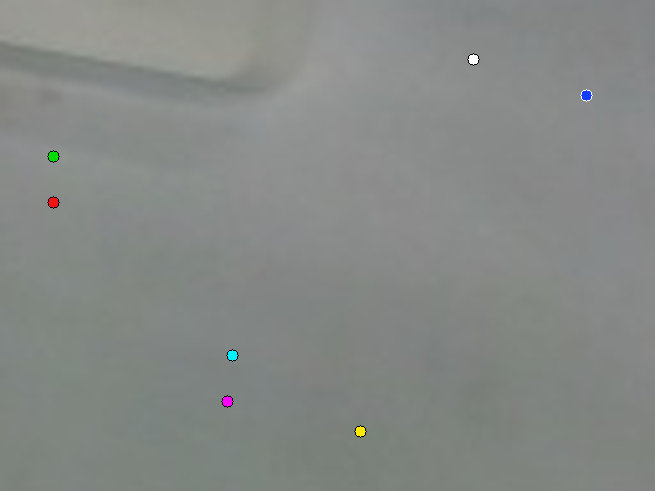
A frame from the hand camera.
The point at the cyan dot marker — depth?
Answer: 11.1in
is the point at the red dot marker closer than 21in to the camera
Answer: yes
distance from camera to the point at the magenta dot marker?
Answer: 11.1in
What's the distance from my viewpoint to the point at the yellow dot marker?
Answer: 10.7in
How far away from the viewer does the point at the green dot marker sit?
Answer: 11.5in
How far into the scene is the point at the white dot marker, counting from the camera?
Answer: 10.2in
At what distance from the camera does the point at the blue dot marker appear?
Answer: 9.9in
